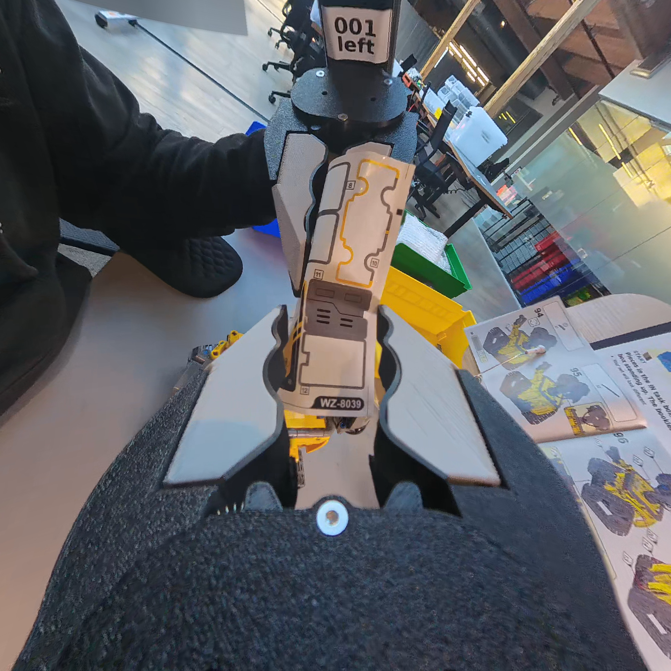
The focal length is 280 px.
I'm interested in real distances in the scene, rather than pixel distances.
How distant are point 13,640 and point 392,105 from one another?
41.3 centimetres

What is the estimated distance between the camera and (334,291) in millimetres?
136

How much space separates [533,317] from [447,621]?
448mm

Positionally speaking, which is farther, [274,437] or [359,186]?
[359,186]

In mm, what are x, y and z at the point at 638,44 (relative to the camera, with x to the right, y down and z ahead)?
(4240, -4069, 3942)

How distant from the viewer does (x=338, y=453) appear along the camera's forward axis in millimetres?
389

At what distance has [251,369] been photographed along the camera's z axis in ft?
0.302

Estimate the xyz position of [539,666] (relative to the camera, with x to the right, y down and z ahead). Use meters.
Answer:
(0.027, 0.043, 0.037)

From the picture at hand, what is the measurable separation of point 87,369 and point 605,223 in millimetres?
5394

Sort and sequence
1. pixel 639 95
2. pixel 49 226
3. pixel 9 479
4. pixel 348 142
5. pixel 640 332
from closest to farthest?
pixel 348 142, pixel 9 479, pixel 49 226, pixel 640 332, pixel 639 95

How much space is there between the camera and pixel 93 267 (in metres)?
0.387

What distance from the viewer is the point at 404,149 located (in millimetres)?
164

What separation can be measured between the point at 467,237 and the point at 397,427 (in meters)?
5.299

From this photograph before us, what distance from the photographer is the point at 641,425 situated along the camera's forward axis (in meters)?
0.284

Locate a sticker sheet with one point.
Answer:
[345, 290]

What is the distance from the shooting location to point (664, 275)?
120.51 inches

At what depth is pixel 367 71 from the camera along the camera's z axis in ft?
0.593

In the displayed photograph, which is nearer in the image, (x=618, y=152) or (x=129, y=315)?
(x=129, y=315)
